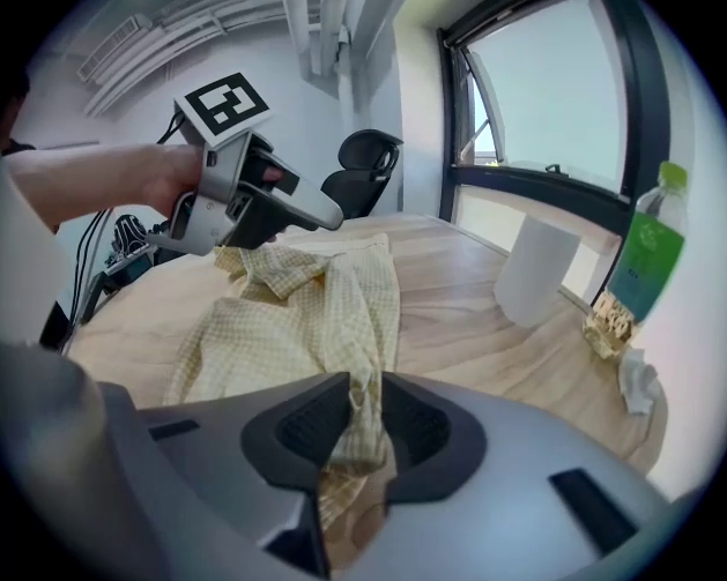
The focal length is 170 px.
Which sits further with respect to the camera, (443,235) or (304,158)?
(304,158)

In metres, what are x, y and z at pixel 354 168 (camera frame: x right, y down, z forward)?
(-0.031, -0.428, 0.531)

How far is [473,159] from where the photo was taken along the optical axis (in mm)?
760

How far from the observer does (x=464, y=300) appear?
0.623ft

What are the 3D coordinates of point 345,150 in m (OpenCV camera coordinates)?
(-0.060, -0.467, 0.485)

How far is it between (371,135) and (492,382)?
2.227ft

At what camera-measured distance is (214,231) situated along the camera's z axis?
0.118m

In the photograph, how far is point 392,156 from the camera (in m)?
0.547

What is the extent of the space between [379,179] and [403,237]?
41.1cm

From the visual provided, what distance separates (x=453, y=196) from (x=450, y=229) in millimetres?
671

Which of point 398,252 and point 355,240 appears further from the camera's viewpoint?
point 355,240

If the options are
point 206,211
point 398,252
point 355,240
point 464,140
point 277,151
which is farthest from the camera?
point 277,151

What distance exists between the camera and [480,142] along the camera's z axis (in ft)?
2.280

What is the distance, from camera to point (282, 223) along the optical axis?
0.571ft

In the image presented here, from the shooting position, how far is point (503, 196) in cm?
57.9

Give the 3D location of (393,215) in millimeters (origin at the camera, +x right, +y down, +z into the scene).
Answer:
(100, -248, 543)

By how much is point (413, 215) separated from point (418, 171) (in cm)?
47.8

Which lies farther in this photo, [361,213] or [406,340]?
[361,213]

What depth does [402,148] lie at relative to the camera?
715 millimetres

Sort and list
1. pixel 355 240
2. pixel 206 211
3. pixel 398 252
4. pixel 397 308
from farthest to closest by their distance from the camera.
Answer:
pixel 355 240
pixel 398 252
pixel 397 308
pixel 206 211

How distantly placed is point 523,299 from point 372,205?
0.885m

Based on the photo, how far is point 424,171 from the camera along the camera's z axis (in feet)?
2.610

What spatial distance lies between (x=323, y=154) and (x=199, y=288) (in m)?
1.769
